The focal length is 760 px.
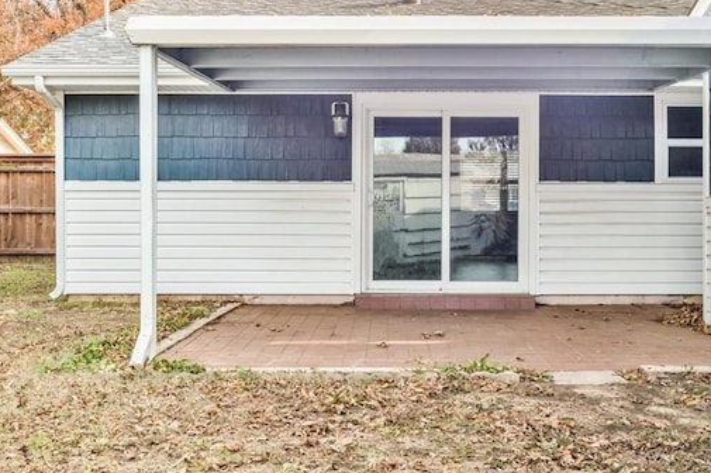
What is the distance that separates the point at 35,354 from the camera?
5654 millimetres

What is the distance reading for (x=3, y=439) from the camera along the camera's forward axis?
3701mm

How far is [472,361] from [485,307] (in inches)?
108

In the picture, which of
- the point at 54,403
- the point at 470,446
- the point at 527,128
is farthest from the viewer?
the point at 527,128

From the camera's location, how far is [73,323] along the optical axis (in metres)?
7.13

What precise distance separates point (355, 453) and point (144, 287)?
2.37m

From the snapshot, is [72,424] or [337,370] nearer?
[72,424]

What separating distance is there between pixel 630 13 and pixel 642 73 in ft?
11.4

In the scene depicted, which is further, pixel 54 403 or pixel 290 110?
pixel 290 110

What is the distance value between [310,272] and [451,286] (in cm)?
159

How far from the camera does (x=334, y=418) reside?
4.00 metres

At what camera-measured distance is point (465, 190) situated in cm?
824

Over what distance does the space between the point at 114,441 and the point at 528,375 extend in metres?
2.56

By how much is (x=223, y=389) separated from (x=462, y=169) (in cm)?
446

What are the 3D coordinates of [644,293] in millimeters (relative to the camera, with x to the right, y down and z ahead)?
(3222, 637, 8399)

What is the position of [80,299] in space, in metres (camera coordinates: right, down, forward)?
(-3.14, 0.72, 8.78)

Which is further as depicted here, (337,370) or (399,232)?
(399,232)

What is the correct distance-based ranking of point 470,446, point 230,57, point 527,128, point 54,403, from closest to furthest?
point 470,446 < point 54,403 < point 230,57 < point 527,128

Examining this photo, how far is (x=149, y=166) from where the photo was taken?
5169 millimetres

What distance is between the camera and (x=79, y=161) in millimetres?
8769

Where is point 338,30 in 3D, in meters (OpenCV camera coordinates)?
(-0.11, -1.34, 4.96)

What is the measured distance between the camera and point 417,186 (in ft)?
27.2

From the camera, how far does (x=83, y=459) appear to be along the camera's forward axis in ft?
11.3
